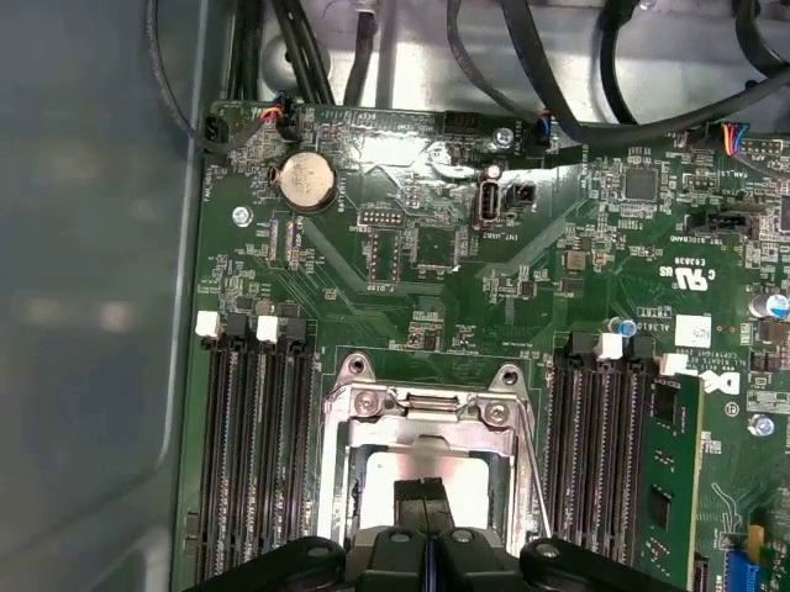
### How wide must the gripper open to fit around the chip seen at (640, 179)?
1.2 centimetres

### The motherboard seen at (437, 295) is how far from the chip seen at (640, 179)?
8.7 centimetres

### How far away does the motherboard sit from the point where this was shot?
18.0 centimetres

